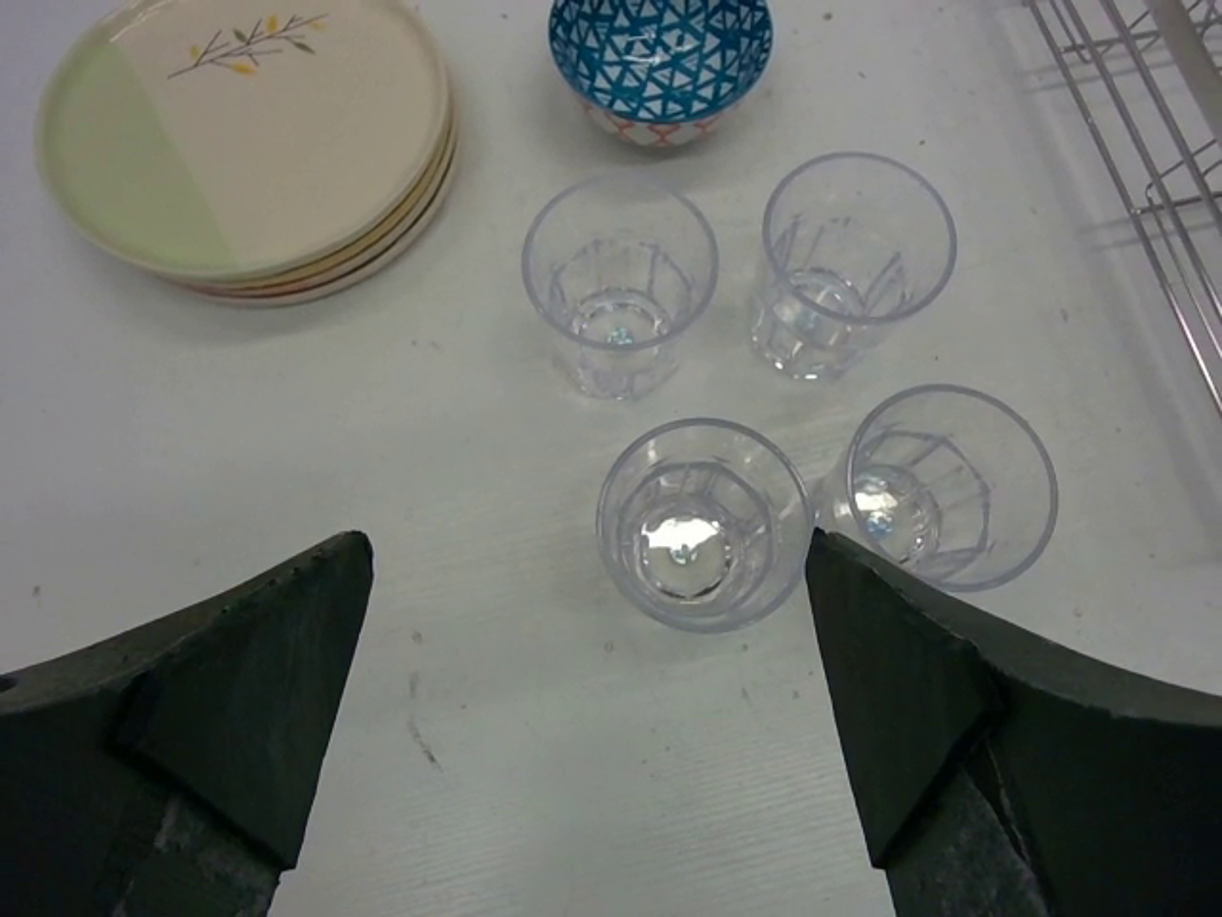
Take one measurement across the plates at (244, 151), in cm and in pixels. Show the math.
True span ≈ 21.0 cm
Edge pixels: (39, 151), (453, 151)
Span in the image = 453 - 39 = 414 px
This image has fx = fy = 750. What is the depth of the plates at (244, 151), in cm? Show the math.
Distance = focal length × true span / span in the image = 750 × 21.0 / 414 = 38.0 cm
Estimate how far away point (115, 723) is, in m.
0.075
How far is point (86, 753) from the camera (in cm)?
7.2
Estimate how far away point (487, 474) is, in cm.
38.3
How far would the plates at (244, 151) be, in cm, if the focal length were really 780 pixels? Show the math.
Distance = focal length × true span / span in the image = 780 × 21.0 / 414 = 39.6 cm
